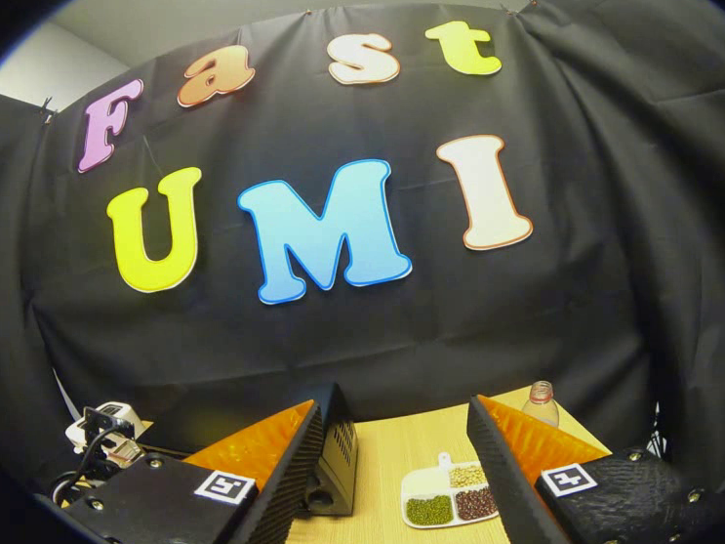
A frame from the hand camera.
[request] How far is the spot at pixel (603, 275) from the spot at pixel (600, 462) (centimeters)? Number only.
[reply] 74.0
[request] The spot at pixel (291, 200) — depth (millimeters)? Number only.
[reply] 651
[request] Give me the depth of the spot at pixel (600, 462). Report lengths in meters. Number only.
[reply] 0.057
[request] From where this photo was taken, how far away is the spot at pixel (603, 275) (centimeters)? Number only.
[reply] 59.3
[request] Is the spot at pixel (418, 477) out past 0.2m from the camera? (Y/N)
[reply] Y
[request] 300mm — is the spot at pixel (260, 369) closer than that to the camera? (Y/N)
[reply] N
